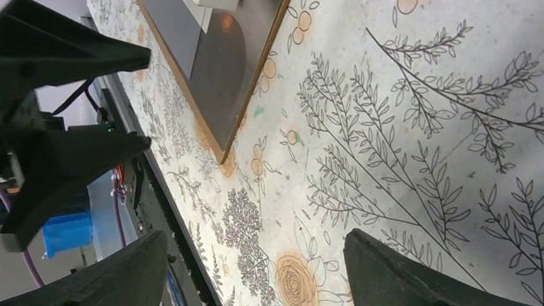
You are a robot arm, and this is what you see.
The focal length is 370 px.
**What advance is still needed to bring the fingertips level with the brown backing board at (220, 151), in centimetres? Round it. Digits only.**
12

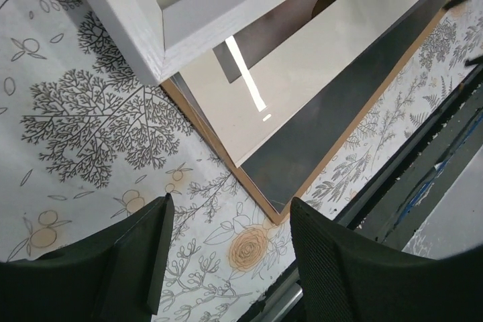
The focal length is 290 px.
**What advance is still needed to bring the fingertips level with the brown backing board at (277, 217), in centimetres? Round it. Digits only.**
4

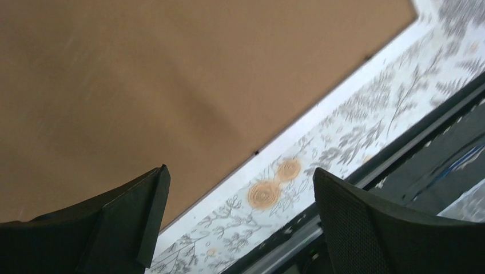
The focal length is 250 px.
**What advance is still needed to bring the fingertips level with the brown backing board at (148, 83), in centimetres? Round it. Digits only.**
9

